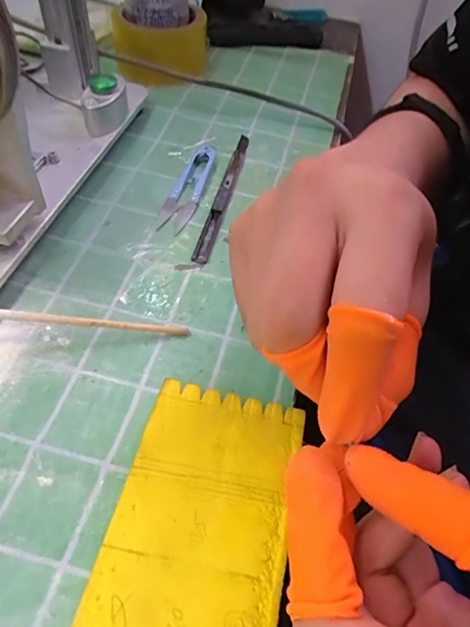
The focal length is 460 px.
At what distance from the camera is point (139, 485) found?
21.6cm

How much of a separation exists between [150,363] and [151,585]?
0.389ft

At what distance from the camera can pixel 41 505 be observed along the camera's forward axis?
8.64 inches

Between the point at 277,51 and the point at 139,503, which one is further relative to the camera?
the point at 277,51

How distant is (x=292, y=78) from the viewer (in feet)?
1.667

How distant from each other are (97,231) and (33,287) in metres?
0.064

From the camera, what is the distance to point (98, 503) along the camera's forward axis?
0.220m

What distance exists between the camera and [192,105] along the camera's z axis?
457 mm

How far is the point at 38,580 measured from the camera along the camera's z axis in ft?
0.653

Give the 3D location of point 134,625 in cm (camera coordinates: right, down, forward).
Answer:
(-4.1, 12.5, 18.2)

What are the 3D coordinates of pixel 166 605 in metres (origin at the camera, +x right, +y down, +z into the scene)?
(-0.028, 0.121, 0.187)

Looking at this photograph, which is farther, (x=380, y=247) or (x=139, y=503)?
(x=139, y=503)

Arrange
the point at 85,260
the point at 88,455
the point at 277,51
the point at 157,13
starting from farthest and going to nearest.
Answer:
the point at 277,51
the point at 157,13
the point at 85,260
the point at 88,455

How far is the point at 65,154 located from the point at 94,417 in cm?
21.3

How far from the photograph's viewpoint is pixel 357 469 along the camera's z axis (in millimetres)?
153

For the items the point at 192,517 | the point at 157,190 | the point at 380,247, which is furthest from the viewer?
the point at 157,190

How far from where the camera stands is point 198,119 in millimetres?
446

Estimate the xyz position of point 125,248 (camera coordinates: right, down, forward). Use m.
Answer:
(-0.079, -0.047, 0.329)

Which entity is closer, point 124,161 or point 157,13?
point 124,161

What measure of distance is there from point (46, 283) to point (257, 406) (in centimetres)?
16.5

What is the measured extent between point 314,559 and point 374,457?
4.0cm

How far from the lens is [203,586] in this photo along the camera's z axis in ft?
0.631

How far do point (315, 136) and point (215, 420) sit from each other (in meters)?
0.311
